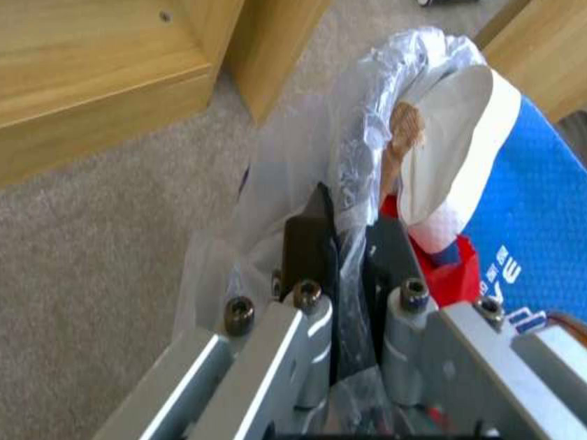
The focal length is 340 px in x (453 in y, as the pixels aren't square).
- I'd like the distance from the camera to pixel <291, 177>.
- About 14.5 centimetres
- I'd like the distance from the camera to pixel <205, 114>.
- About 56.9 centimetres
- I'd like the distance from the camera to pixel <509, 63>.
- About 88.0 centimetres
- I'd like the distance from the camera to pixel <226, 37>.
- About 47.1 centimetres
